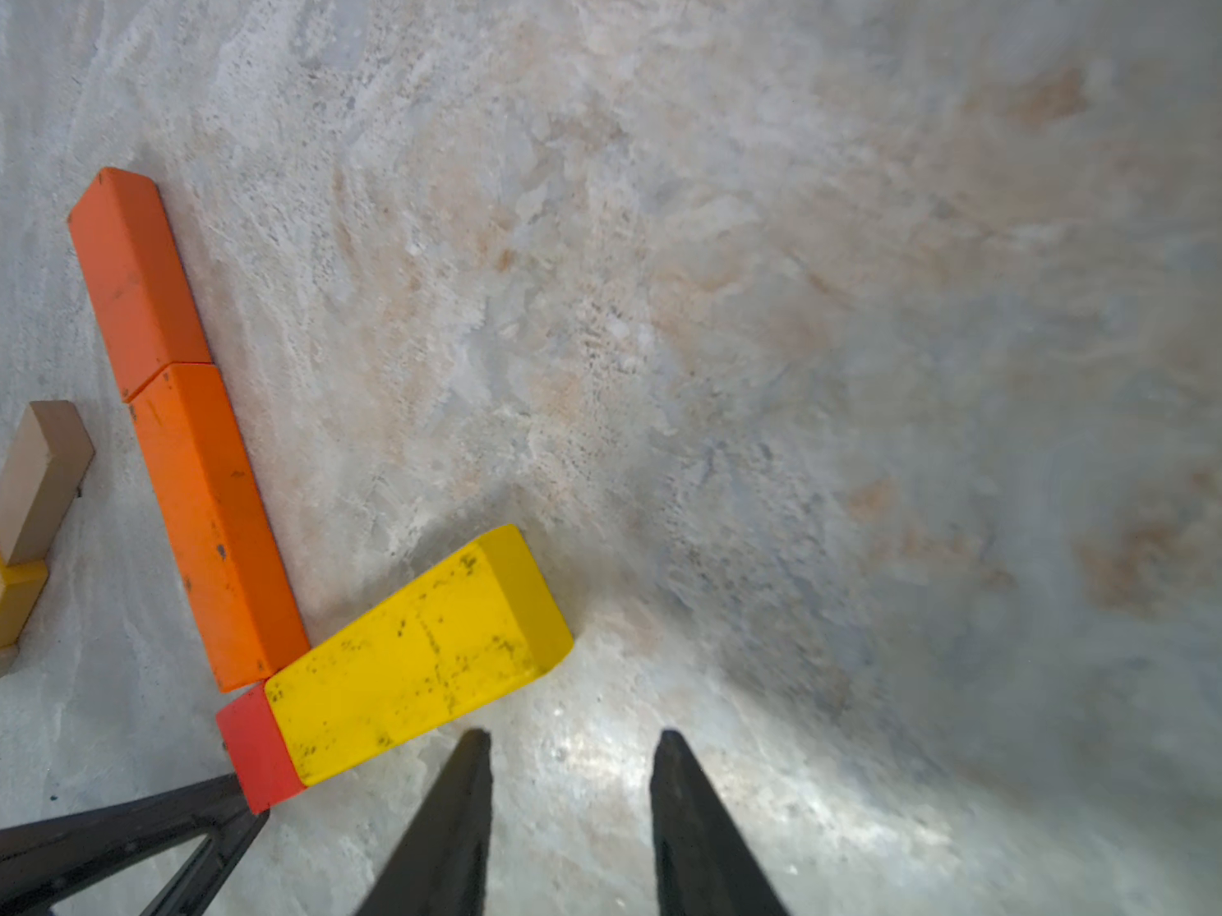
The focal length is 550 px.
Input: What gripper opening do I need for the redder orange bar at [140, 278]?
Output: Approx. 3.1cm
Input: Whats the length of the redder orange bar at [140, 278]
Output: Approx. 6.0cm
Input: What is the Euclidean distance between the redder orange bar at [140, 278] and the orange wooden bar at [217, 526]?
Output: Approx. 7.3cm
